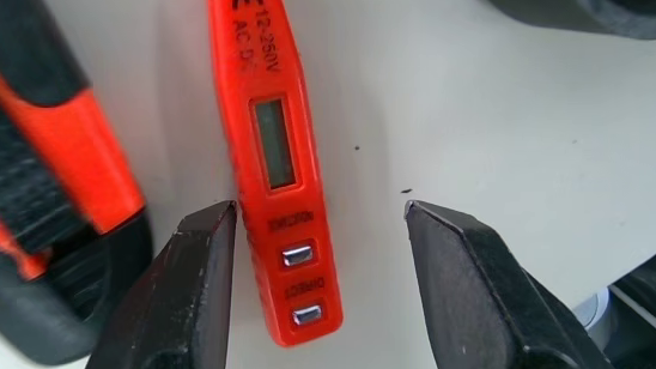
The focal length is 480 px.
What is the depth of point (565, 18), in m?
0.084
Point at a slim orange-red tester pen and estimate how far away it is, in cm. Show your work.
Location: (272, 132)
Edges: (226, 129), (309, 113)
Apparent size = sqrt((309 - 226)^2 + (129 - 113)^2) = 85 px
Real size: about 1.6 cm
Depth = focal length * real size / apparent size = 480 * 1.6 / 85 = 9.0 cm
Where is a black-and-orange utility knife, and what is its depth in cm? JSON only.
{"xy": [4, 162], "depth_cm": 7.3}
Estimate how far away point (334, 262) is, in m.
0.103
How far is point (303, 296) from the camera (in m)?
0.102
